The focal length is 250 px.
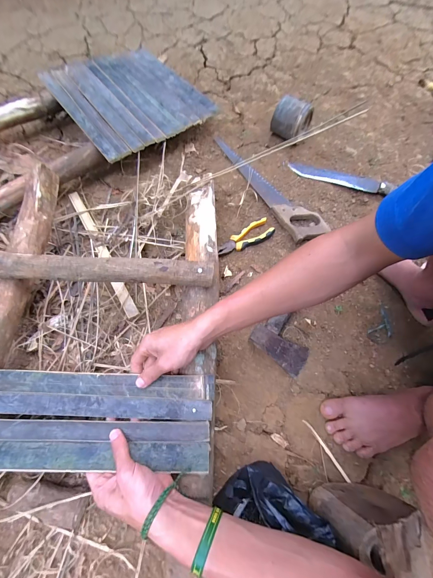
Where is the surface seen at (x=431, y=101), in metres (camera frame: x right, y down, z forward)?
(0.692, -0.605, 0.836)

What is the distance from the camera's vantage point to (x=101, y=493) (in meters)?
0.317

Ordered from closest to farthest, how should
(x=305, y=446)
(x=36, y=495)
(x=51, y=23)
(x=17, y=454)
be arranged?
(x=17, y=454), (x=36, y=495), (x=305, y=446), (x=51, y=23)

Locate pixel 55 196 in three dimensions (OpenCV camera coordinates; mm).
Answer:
(-363, -209, 552)

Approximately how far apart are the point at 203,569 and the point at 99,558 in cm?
24.3

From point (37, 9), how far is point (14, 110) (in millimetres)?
842

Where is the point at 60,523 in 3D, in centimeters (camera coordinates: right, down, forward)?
(-24.6, 36.8, 38.9)

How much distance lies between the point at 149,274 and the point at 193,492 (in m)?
0.325

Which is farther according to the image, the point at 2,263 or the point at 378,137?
the point at 378,137

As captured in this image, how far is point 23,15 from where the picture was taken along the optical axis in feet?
3.357

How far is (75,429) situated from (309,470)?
403 mm

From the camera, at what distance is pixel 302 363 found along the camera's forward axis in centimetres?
52.5

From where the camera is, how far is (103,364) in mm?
492

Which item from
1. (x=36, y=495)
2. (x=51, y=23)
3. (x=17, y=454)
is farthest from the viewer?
(x=51, y=23)

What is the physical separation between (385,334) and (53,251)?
77.1cm

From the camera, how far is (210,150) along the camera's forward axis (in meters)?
0.717

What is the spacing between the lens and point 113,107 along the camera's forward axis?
26.89 inches

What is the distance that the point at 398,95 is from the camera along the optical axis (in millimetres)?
847

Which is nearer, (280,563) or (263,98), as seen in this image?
(280,563)

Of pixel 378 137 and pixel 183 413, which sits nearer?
pixel 183 413

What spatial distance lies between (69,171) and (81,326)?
392 millimetres

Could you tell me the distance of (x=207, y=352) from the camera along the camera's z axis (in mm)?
419

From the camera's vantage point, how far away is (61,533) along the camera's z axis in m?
0.401
